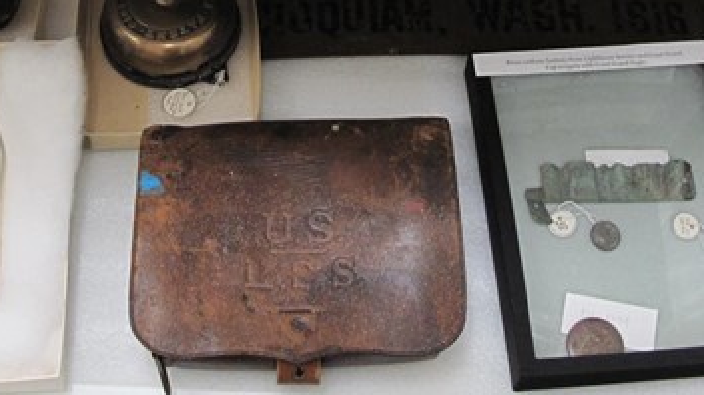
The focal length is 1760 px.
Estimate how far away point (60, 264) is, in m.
1.22
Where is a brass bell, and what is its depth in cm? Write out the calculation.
Location: (170, 22)
Endpoints: (100, 32), (238, 12)
Apparent size = sqrt((238 - 100)^2 + (32 - 12)^2) = 139 px
Physical size: about 10.3 cm
Depth = focal length * physical size / apparent size = 1760 * 10.3 / 139 = 130.4 cm
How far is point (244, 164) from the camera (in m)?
1.24
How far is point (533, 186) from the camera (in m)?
1.29
